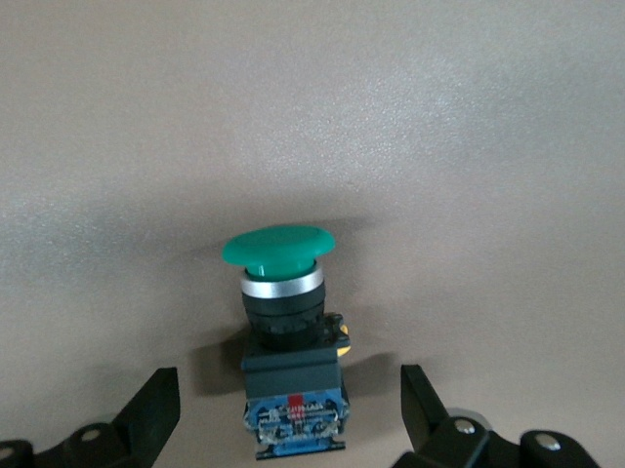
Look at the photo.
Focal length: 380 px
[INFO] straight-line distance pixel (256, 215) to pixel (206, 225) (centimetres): 2.0
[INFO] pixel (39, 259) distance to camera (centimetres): 14.7
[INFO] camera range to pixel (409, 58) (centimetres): 14.1
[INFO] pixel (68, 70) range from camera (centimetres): 13.7
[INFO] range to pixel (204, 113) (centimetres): 14.1
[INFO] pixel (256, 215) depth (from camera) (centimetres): 14.9
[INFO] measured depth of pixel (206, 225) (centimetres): 14.8
